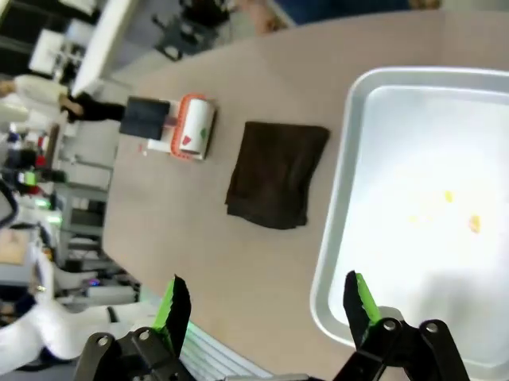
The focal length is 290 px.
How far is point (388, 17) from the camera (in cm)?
35.4
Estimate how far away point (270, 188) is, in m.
0.440
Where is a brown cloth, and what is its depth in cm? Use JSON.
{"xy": [280, 155], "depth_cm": 44.2}
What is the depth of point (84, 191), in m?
1.963
